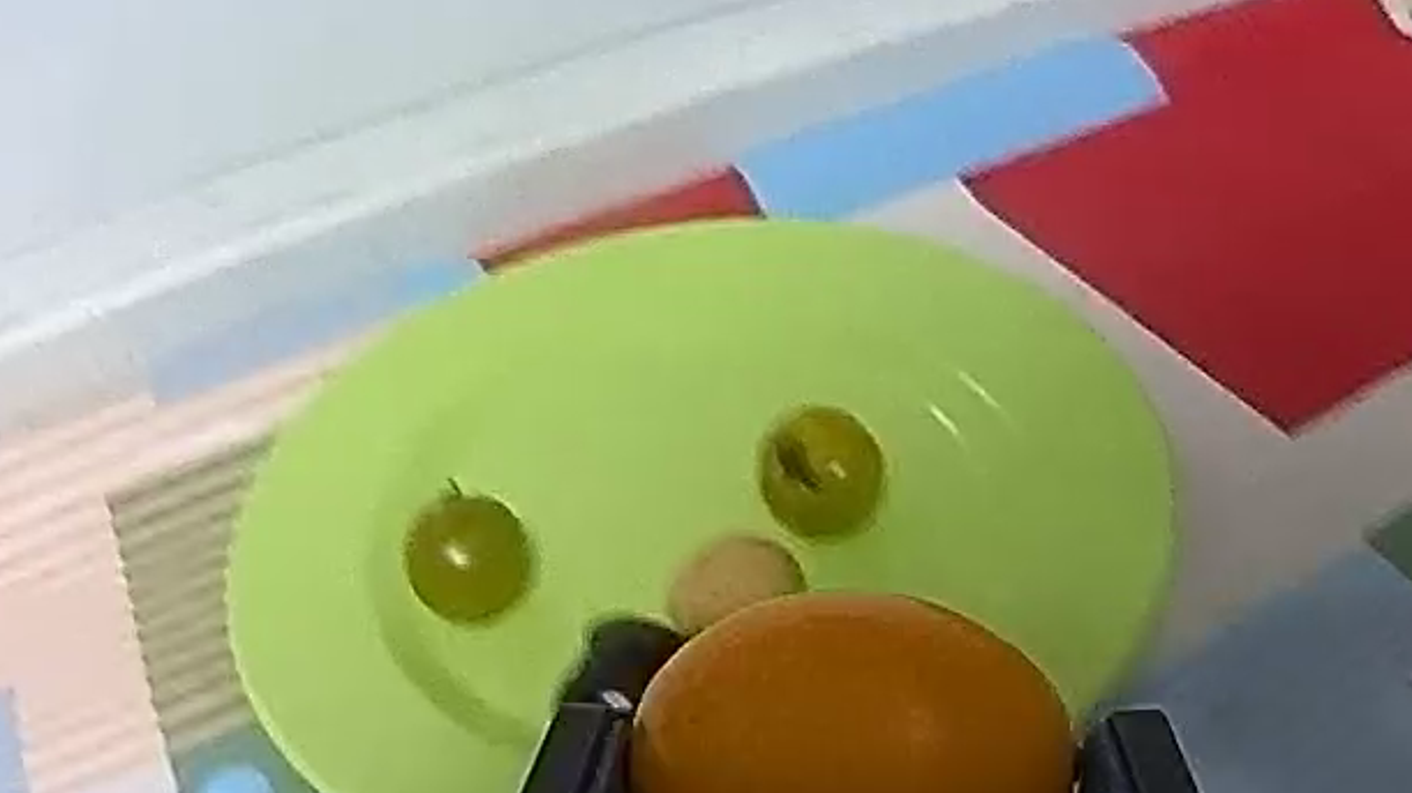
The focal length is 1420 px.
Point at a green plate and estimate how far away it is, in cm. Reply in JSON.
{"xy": [597, 387], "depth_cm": 36.8}
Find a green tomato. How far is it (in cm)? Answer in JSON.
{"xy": [816, 458], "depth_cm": 31.2}
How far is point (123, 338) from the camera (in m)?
0.36
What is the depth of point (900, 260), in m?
0.39
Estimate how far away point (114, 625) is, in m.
0.32
